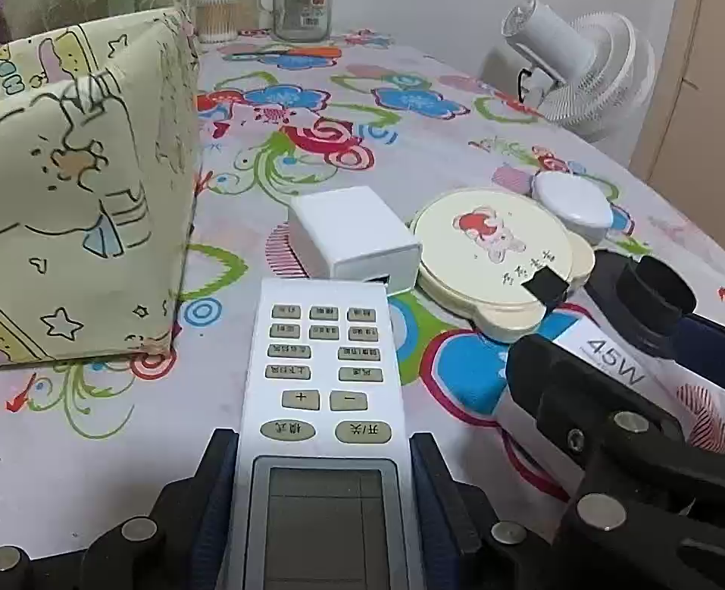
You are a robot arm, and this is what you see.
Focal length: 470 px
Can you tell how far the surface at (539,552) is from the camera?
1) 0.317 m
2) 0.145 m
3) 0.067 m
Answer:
3) 0.067 m
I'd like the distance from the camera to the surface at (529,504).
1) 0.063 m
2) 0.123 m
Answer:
2) 0.123 m
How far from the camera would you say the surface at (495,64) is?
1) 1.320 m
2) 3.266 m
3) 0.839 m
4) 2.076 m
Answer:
3) 0.839 m
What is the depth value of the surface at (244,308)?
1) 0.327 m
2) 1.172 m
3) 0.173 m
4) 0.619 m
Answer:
3) 0.173 m
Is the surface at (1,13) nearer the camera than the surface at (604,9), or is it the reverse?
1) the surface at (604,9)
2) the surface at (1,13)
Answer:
2) the surface at (1,13)
